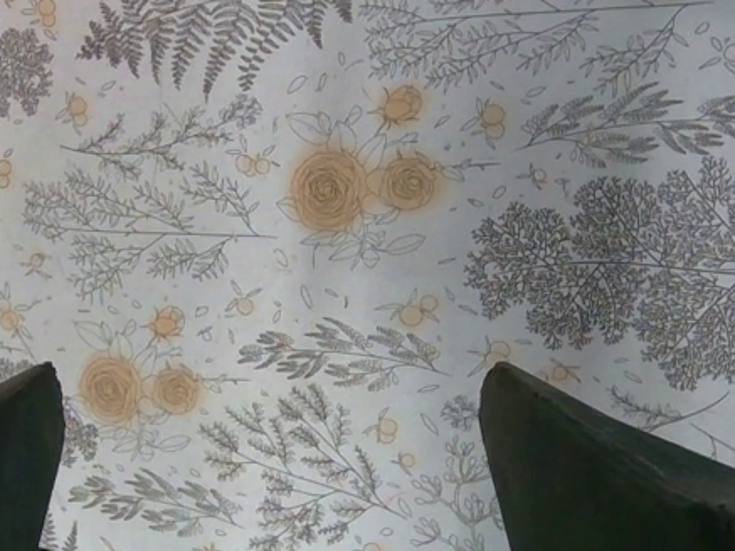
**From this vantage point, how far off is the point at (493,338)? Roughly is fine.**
Approx. 37 centimetres

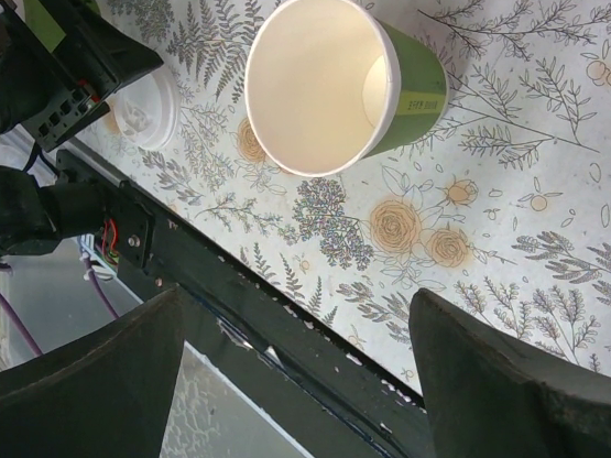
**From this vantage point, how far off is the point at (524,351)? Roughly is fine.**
Approx. 9 centimetres

